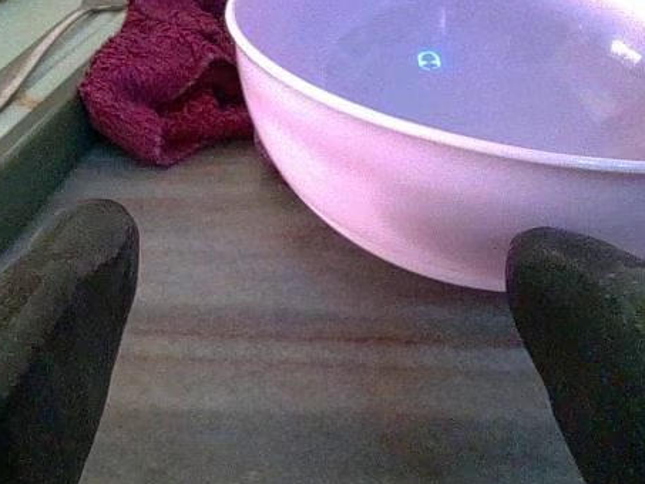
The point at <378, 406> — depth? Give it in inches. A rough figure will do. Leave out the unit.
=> 5
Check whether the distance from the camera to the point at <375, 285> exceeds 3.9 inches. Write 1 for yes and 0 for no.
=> 1
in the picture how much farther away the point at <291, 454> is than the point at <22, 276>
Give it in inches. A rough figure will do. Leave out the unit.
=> 2
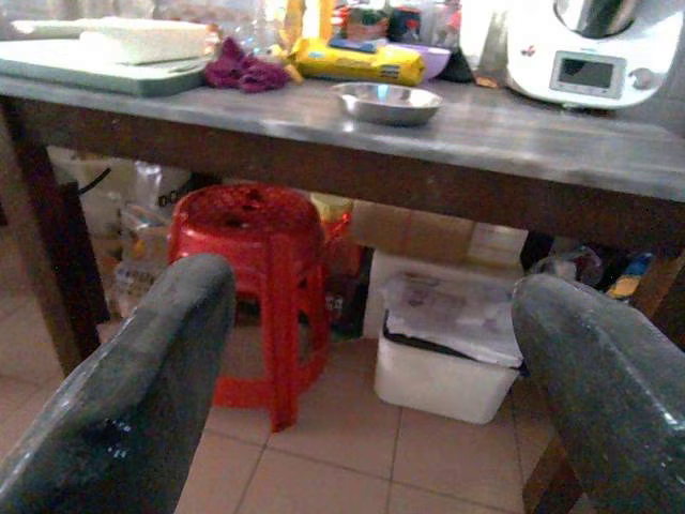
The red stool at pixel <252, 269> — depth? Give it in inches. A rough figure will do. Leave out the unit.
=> 32
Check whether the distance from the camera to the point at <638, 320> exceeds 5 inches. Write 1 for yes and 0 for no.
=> 0
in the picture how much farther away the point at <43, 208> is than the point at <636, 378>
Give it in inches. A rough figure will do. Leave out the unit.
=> 27
